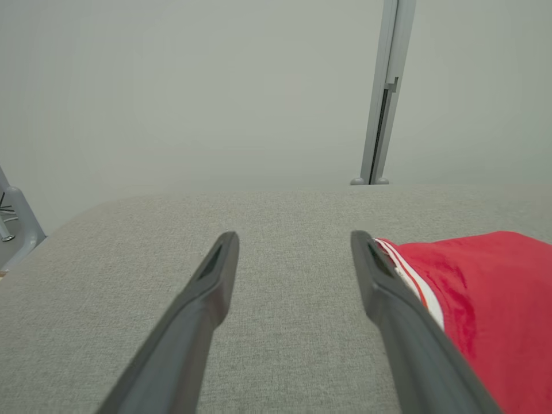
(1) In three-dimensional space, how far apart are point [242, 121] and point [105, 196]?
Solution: 443 mm
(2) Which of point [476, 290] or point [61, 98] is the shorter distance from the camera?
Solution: Point [476, 290]
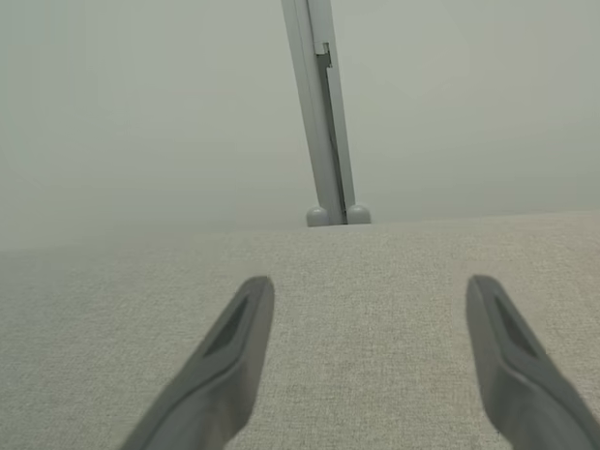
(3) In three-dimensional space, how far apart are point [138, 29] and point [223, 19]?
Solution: 132 mm
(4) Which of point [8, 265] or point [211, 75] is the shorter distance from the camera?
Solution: Point [8, 265]
